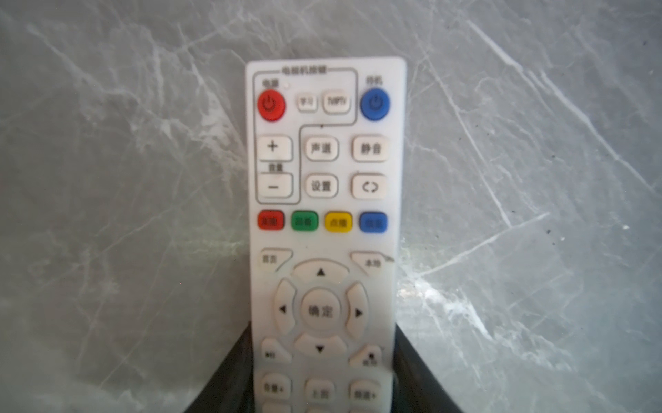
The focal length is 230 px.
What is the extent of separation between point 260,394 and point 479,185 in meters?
0.118

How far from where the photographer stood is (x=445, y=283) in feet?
0.356

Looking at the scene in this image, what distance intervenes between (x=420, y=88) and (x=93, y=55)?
0.126 m

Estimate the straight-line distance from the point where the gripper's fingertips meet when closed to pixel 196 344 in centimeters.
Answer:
5.3

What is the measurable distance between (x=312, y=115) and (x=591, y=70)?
0.137 metres

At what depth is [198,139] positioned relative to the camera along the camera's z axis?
3.58 inches

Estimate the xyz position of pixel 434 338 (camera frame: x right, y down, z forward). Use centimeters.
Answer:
(5.3, 6.1, 11.1)

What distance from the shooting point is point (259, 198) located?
0.073 m

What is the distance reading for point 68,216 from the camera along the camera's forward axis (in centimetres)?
8.8

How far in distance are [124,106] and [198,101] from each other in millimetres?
27

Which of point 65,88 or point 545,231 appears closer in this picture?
point 65,88

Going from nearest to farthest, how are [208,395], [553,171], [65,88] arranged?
[208,395] < [65,88] < [553,171]

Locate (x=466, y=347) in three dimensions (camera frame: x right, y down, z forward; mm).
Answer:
(70, 66, 113)

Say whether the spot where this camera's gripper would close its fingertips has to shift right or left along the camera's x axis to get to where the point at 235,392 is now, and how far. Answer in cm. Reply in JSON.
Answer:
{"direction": "left", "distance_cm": 2.4}

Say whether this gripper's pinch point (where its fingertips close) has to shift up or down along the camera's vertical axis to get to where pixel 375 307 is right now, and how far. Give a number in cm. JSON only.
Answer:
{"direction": "up", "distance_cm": 1.9}

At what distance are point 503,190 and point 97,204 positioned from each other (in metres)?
0.172

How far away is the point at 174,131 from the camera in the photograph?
0.090 metres

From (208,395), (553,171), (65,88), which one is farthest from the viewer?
(553,171)

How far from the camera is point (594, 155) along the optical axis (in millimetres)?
111

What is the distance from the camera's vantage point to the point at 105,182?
0.089 m

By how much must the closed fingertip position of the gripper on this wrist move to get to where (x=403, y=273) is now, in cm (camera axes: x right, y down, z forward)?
(3.8, -2.1, 1.2)

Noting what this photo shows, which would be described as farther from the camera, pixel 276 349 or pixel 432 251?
pixel 432 251

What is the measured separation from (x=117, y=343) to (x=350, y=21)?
0.508ft

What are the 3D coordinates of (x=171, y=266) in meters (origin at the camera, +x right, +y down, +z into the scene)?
(-0.061, 0.024, 0.094)

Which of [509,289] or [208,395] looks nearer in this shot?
[208,395]

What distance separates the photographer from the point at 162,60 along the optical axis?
0.087m

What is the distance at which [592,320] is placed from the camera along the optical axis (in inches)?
4.72
